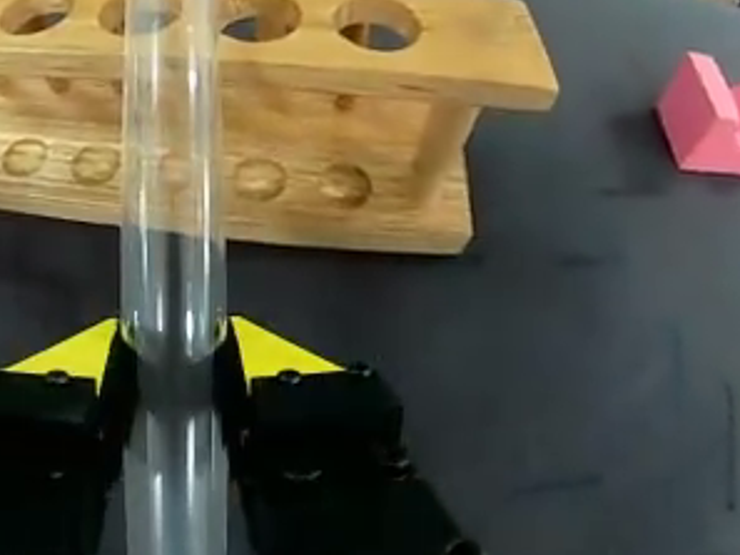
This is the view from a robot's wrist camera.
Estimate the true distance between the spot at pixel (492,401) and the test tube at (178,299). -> 11.9 centimetres
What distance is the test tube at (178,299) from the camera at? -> 9.2 centimetres
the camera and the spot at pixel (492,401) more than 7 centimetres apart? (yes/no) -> Yes
